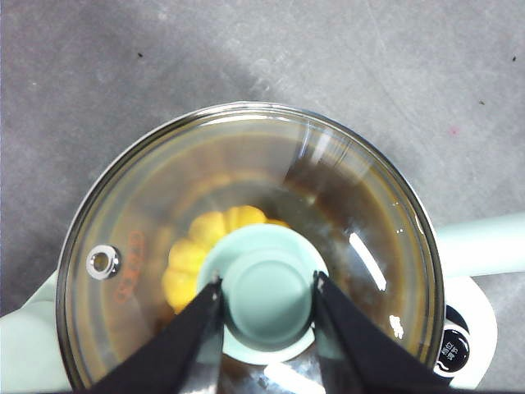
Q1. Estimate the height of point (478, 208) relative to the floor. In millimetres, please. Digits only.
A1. 0

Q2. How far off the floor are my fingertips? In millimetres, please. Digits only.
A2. 179

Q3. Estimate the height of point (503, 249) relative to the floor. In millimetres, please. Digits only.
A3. 118

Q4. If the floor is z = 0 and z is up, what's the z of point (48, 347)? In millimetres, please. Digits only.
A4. 88

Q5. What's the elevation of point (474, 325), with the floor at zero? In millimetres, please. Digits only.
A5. 60

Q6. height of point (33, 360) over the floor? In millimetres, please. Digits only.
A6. 89

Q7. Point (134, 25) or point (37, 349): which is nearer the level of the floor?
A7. point (134, 25)

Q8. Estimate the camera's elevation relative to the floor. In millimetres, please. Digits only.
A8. 304

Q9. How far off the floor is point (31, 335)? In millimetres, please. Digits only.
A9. 88

